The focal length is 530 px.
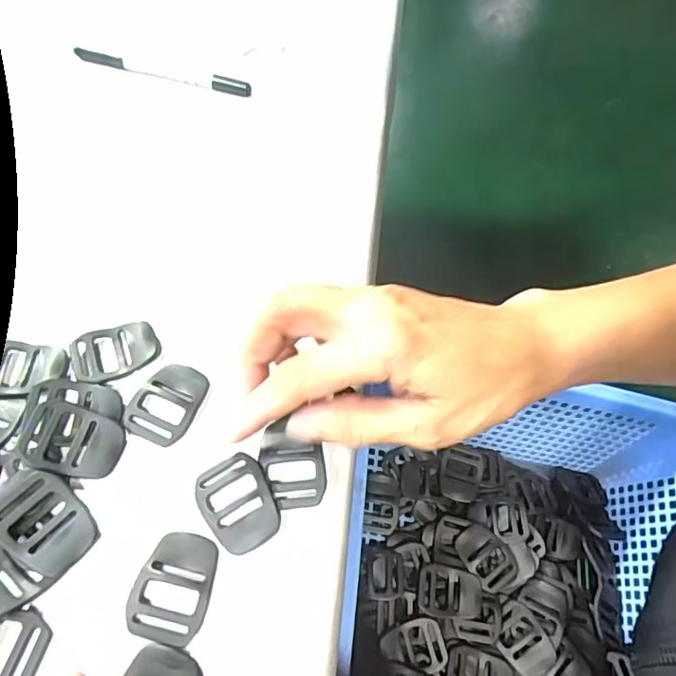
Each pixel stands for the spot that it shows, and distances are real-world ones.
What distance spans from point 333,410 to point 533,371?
81 millimetres

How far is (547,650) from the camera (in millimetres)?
311

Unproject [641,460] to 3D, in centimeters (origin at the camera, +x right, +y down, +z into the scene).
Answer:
(21.2, 8.5, 37.1)

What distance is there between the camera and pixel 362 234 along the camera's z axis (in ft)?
5.053

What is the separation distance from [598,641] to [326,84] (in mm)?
1135

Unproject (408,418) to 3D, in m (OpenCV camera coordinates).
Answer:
(0.027, 0.031, 0.205)

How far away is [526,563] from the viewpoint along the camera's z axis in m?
0.338

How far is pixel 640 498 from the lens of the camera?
1.188 feet

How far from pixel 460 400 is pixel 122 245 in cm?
137.3

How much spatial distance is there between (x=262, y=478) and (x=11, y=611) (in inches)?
3.95

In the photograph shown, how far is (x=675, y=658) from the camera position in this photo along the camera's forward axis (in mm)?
220

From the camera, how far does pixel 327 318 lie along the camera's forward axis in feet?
0.712

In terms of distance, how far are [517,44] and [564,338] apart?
229.7 centimetres

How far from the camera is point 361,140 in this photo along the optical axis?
4.663ft

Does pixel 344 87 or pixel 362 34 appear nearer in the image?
pixel 362 34

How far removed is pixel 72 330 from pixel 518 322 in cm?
136.3

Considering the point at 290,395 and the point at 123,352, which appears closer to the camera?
the point at 290,395

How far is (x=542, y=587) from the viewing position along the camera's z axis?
0.334m

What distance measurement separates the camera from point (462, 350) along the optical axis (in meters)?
0.203

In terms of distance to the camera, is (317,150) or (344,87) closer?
(344,87)

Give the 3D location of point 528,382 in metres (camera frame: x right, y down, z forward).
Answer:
(0.076, 0.018, 0.211)

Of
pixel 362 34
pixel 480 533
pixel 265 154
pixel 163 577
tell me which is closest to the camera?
pixel 163 577

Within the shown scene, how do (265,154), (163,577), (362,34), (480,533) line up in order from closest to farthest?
1. (163,577)
2. (480,533)
3. (362,34)
4. (265,154)
